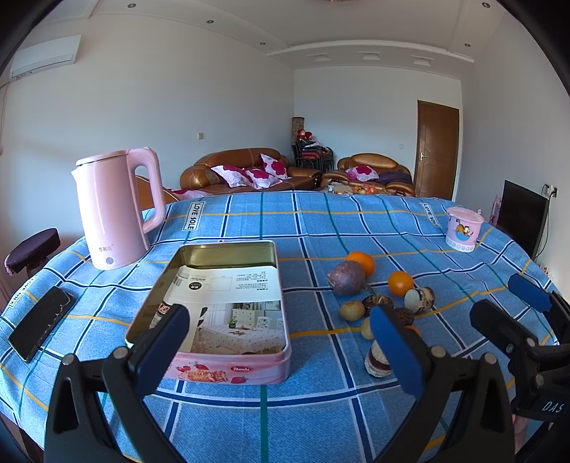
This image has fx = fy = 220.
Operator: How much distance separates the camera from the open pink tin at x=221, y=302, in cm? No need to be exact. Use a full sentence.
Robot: From the viewpoint of this photo, the open pink tin at x=221, y=302 is 26 cm away.
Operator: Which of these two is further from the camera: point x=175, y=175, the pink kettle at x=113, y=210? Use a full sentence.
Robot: Looking at point x=175, y=175 and the pink kettle at x=113, y=210, the one further back is point x=175, y=175.
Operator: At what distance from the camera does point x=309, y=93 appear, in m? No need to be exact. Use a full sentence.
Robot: The camera is separated from point x=309, y=93 by 3.79 m.
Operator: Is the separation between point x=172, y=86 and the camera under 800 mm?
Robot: No.
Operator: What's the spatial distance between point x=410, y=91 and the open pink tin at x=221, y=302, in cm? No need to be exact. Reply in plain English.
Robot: Straight-line distance, point x=410, y=91 to the open pink tin at x=221, y=302: 466 cm.
